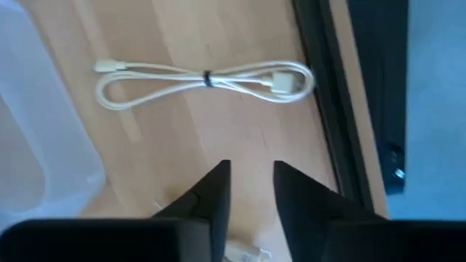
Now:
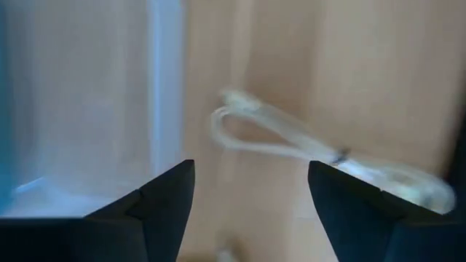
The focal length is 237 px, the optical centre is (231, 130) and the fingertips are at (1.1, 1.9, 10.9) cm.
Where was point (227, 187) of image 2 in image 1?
[138, 146]
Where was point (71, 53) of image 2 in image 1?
out of view
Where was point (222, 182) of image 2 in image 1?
[132, 144]
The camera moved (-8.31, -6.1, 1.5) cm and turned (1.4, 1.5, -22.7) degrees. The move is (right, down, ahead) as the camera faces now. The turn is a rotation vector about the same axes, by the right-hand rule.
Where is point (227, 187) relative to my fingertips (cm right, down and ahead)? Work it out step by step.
Match in image 1: (138, 146)
Lens distortion: small
Without the rotation = (138, 146) rotated by (-1.4, -1.5, 22.7) degrees = (131, 113)
Disparity in x = 131 − 227 = -96 px
Pixels from centre = 131 − 231 = -100 px
Depth = (focal length × move right − pixels from centre × move ahead) ÷ disparity = (237 × (-8.31) − (-100) × 1.5) ÷ (-96) = (-1969.47 − (-150)) ÷ (-96) = -1819.47 ÷ (-96) = 19.0 cm
Right of the camera = (x − centre x) × depth ÷ focal length = (227 − 231) × 19.0 ÷ 237 = -0.3 cm
Down from the camera = (y − centre y) × depth ÷ focal length = (187 − 130) × 19.0 ÷ 237 = 4.6 cm
Offset = (right, down, depth) − fingertips = (-0.3, 4.6, 19.0) − (1.1, 1.9, 10.9) = (-1.4, 2.7, 8.1) cm
Between the fingers? no
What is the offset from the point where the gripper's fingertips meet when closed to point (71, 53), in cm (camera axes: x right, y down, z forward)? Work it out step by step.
Match in image 1: out of view, so can't triangulate
Estimated depth ≈ 18.7 cm
Right of the camera ≈ -12.8 cm
Down from the camera ≈ -6.2 cm
Offset = (right, down, depth) − fingertips = (-12.8, -6.2, 18.7) − (1.1, 1.9, 10.9) = (-13.9, -8.1, 7.8) cm
Between the fingers? no
